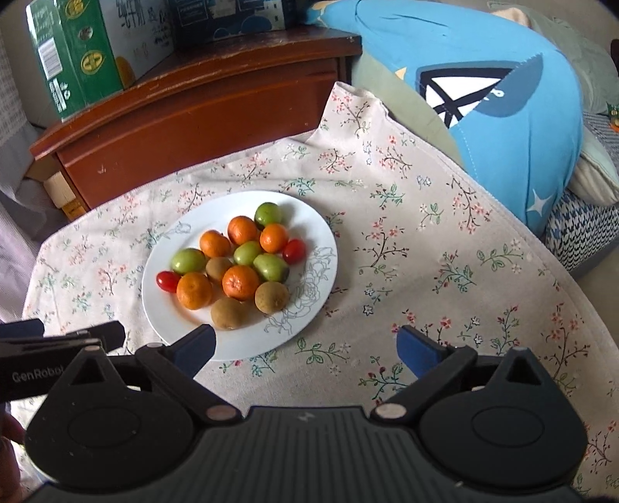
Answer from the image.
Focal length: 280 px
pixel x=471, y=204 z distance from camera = 0.223 m
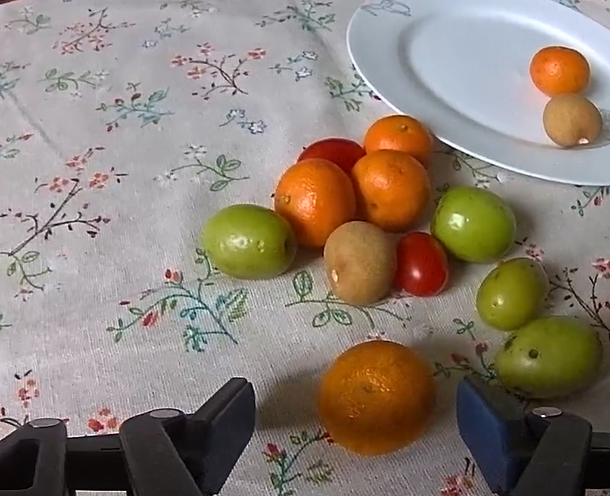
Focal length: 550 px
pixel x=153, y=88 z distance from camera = 0.285 m
